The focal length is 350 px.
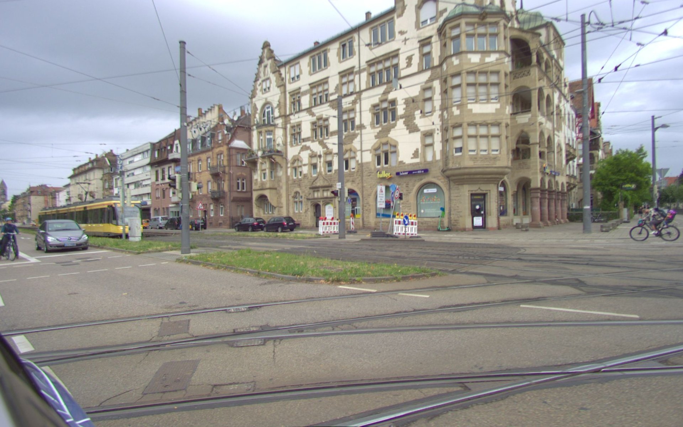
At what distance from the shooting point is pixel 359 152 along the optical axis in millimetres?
33001

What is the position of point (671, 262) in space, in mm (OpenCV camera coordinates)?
(9037, 1304, 9565)

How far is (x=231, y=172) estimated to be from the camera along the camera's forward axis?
41.3 m

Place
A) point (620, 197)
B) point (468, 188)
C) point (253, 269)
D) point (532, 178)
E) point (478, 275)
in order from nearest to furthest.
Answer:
point (478, 275) < point (253, 269) < point (468, 188) < point (532, 178) < point (620, 197)

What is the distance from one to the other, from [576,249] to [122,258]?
17321 millimetres

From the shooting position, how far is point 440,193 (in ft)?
92.7

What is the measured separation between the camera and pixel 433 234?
24959 mm

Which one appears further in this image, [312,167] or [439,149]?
[312,167]

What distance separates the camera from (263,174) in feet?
143

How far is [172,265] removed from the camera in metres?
11.9

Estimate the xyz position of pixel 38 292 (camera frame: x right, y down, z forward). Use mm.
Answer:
(-6363, 1672, 7600)

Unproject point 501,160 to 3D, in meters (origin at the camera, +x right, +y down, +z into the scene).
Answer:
(11.72, -3.58, 25.23)

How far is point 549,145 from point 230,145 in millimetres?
38101

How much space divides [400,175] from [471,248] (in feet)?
53.9

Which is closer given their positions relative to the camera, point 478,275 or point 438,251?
point 478,275

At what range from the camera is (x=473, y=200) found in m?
26.6

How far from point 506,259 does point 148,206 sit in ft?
234

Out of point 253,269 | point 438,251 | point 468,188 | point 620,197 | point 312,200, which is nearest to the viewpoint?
point 253,269

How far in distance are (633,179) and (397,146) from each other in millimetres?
36274

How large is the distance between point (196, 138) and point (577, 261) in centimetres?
6060

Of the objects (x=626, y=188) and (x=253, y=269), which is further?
(x=626, y=188)

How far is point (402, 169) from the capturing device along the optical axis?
29.9 meters

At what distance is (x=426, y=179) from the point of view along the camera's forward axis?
28.3 m
